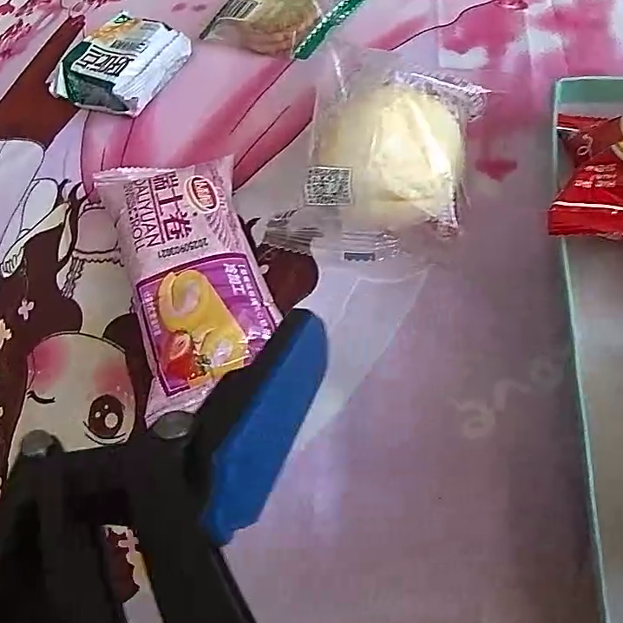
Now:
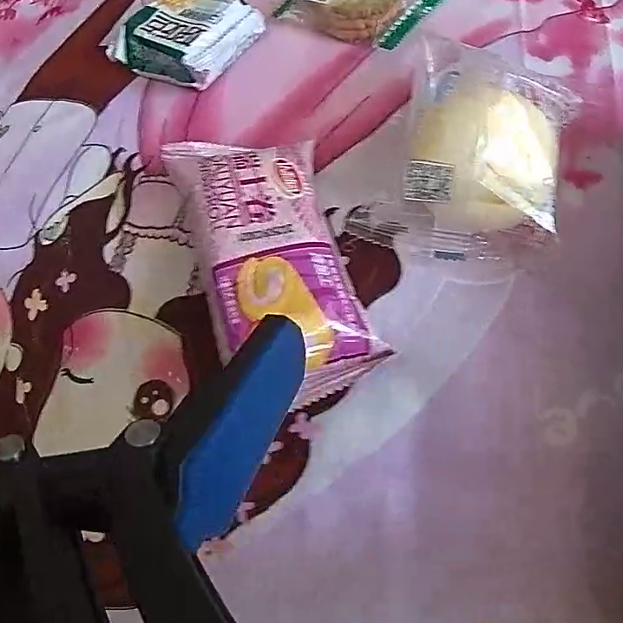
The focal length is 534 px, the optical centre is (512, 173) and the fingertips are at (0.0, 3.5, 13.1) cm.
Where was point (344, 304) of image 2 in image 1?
[258, 311]
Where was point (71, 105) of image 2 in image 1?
[22, 143]
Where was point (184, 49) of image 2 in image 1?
[114, 80]
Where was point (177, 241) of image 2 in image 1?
[119, 263]
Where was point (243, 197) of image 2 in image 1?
[162, 216]
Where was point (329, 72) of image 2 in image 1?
[252, 87]
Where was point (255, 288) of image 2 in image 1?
[174, 301]
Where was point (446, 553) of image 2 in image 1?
[373, 551]
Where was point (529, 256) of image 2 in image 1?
[439, 250]
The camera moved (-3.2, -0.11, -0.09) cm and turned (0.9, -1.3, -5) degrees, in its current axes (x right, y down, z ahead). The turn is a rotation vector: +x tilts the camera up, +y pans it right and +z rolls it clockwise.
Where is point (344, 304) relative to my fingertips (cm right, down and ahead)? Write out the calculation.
Match in image 1: (258, 311)
Lens distortion: too large to triangulate
Estimated depth ≈ 16.4 cm
Right of the camera ≈ -5.4 cm
Down from the camera ≈ 4.3 cm
Offset = (right, down, depth) − fingertips = (-5.4, 4.3, 16.4) − (0.0, 3.5, 13.1) = (-5.4, 0.8, 3.3) cm
Is that point where the fingertips would close? no
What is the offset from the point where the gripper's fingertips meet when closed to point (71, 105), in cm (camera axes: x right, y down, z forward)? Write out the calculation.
Match in image 1: (22, 143)
Lens distortion: too large to triangulate
Estimated depth ≈ 20.7 cm
Right of the camera ≈ -23.1 cm
Down from the camera ≈ -3.6 cm
Offset = (right, down, depth) − fingertips = (-23.1, -3.6, 20.7) − (0.0, 3.5, 13.1) = (-23.1, -7.1, 7.6) cm
Is that point where the fingertips would close? no
